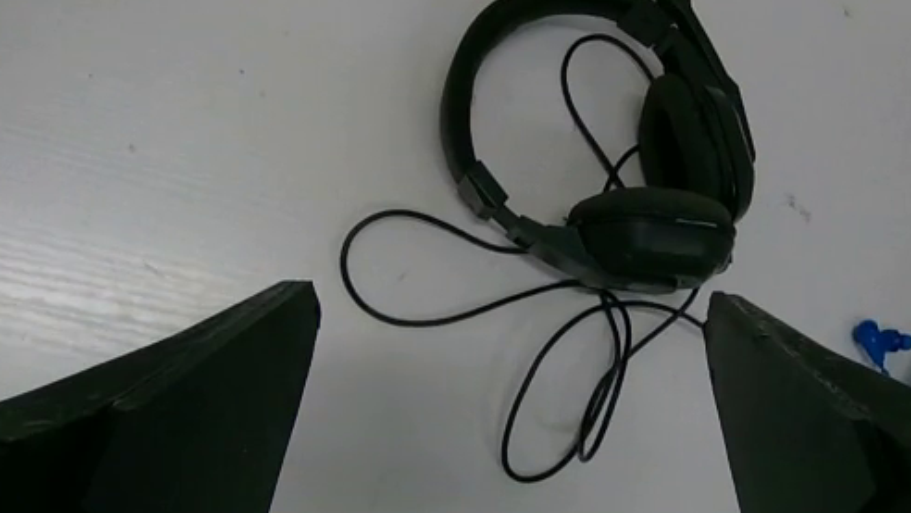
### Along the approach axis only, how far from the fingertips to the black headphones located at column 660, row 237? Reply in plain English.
The gripper's remaining advance to be level with the black headphones located at column 660, row 237 is 0.142 metres.

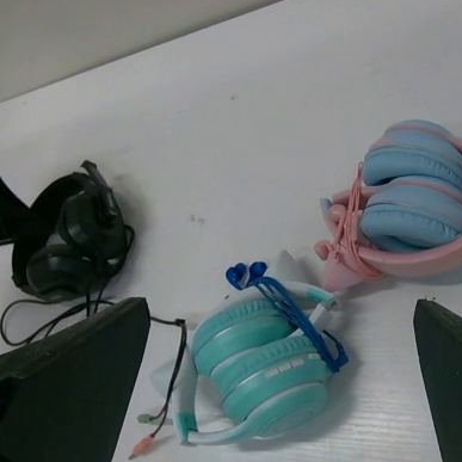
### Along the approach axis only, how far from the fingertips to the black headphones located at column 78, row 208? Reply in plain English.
The gripper's remaining advance to be level with the black headphones located at column 78, row 208 is 0.285 metres.

